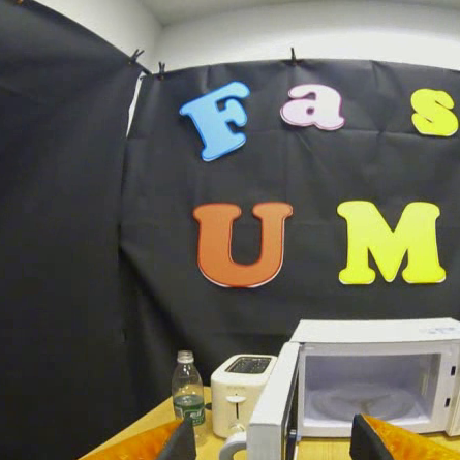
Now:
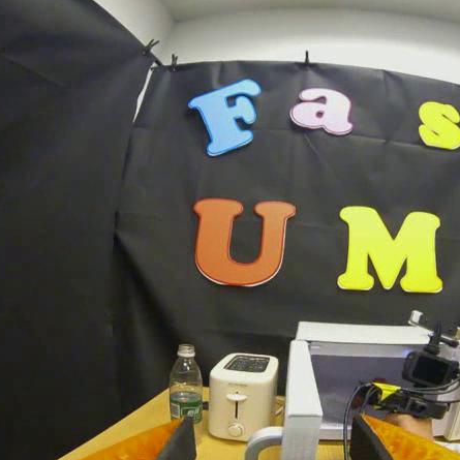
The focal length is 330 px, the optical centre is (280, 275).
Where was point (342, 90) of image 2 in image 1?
[331, 84]
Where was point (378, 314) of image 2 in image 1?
[382, 307]
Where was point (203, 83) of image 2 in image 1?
[192, 88]
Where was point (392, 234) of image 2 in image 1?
[391, 226]
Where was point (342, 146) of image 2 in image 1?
[335, 141]
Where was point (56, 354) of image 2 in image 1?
[70, 363]
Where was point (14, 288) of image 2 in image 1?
[25, 305]
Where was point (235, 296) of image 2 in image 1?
[239, 297]
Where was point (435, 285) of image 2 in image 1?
[438, 275]
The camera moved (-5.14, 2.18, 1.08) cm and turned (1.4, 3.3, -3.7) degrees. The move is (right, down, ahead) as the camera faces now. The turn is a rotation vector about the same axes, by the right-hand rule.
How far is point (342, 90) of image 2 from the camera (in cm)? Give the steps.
Match in image 1: (331, 84)
Lens distortion: too large to triangulate
Depth ≈ 104.4 cm
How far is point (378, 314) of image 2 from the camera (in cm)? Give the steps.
Match in image 1: (382, 307)
Lens distortion: too large to triangulate
Depth ≈ 95.9 cm
